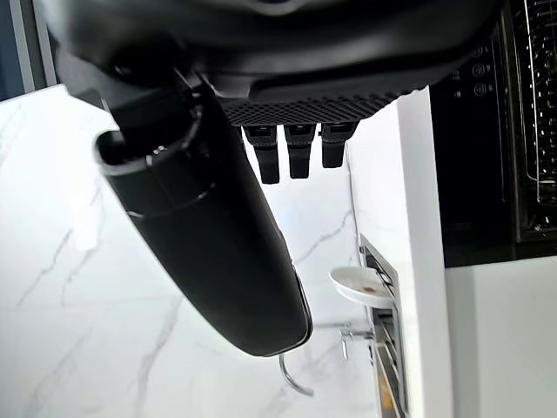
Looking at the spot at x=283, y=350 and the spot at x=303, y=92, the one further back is the spot at x=283, y=350.
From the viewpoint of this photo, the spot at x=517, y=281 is 349 millimeters away.
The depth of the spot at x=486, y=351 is 349 millimeters.
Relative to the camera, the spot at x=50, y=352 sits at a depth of 966 millimeters.
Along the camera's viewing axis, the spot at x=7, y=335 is 978 millimeters out.
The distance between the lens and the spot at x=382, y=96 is 67 millimeters.
